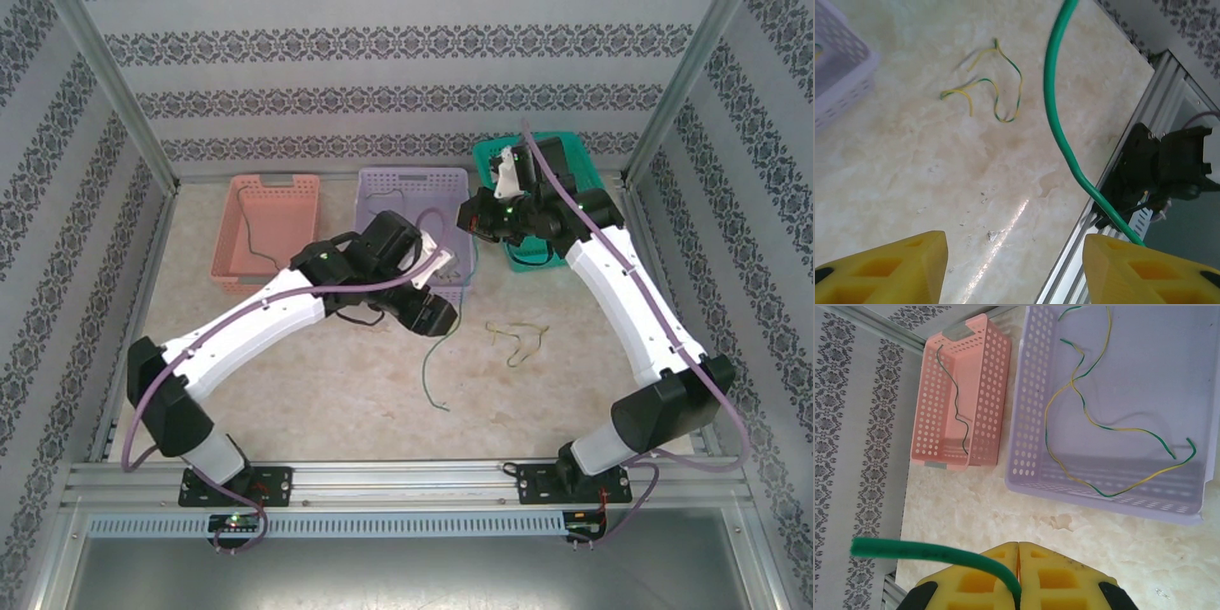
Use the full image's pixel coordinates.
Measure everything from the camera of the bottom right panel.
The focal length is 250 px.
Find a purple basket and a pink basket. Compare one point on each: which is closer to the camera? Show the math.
Purple basket: pixel (1027, 413), depth ~ 40.8 cm
Pink basket: pixel (992, 395), depth ~ 48.3 cm
Depths: 40.8 < 48.3
Answer: purple basket
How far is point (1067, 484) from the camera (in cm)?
40.4
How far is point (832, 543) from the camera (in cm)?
64.9
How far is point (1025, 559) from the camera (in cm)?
7.6
